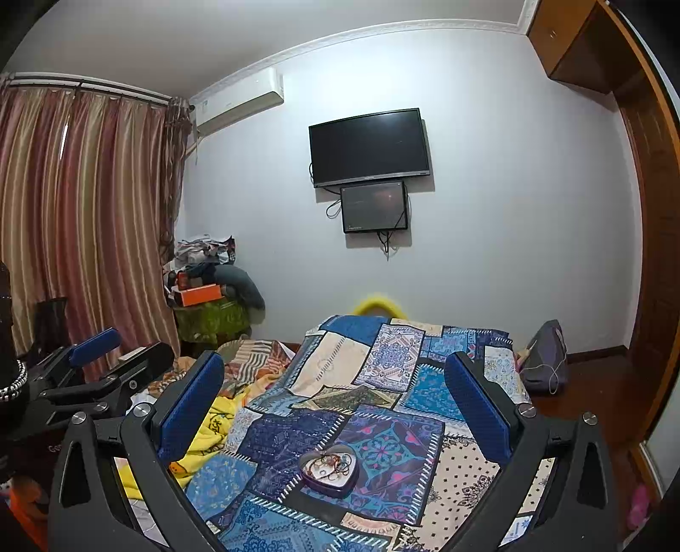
As seen in the photo, which lies farther from the camera: the point at (150, 355) or the point at (263, 130)? -> The point at (263, 130).
For this image, determine the depth of the point at (202, 475). -> 0.42 m.
How distant is the point at (202, 475) from the point at (263, 130)? -> 2.08 m.
What's the distance to the point at (466, 293) from the camera position? -> 1.47 m.
Checking: how far is the point at (439, 311) from my camera right now? -> 1.55 m.
